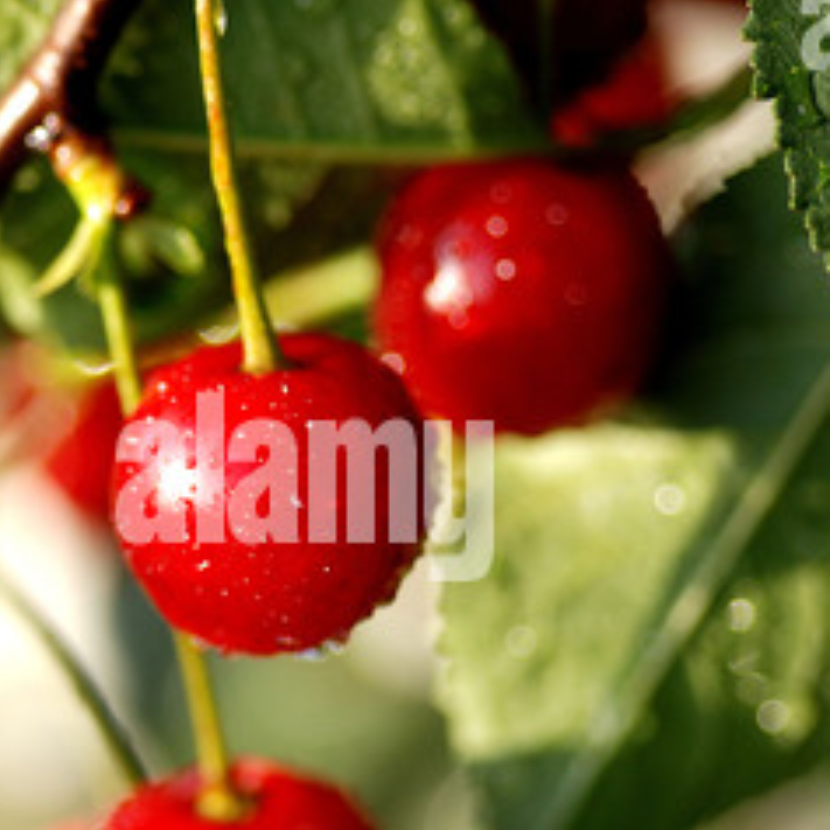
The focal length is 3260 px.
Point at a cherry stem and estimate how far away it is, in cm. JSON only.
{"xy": [208, 733], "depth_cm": 21.0}
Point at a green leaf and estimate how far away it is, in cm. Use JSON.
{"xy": [320, 47], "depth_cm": 20.8}
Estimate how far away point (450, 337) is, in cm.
20.6
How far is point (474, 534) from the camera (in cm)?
22.2
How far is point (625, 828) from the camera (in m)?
0.216
